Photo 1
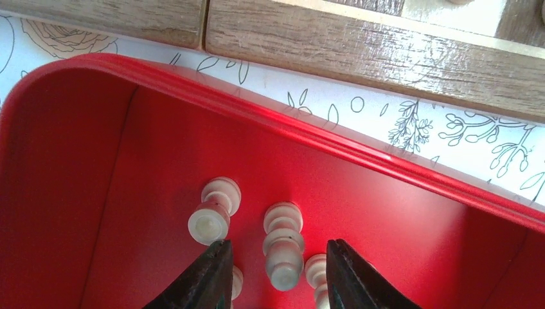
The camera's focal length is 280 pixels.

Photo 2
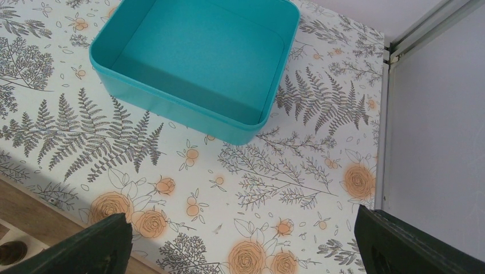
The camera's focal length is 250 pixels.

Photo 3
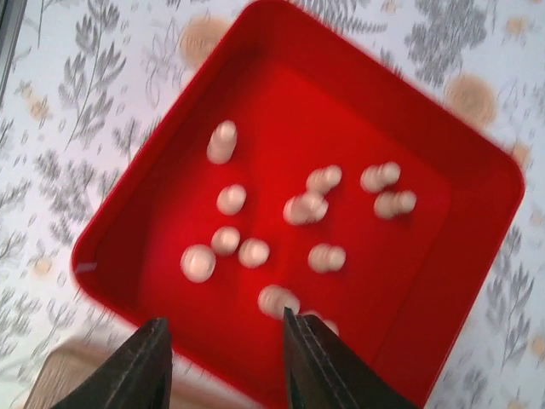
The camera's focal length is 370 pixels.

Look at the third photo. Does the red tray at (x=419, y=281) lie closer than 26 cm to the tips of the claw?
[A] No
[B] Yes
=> B
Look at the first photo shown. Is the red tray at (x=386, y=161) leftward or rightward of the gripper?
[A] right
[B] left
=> A
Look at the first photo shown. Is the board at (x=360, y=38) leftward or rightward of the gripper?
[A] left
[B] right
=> B
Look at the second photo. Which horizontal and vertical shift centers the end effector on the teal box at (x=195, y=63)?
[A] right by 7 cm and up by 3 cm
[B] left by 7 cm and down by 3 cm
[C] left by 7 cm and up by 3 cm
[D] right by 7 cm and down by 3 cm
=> C
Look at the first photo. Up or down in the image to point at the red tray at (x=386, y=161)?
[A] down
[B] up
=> B
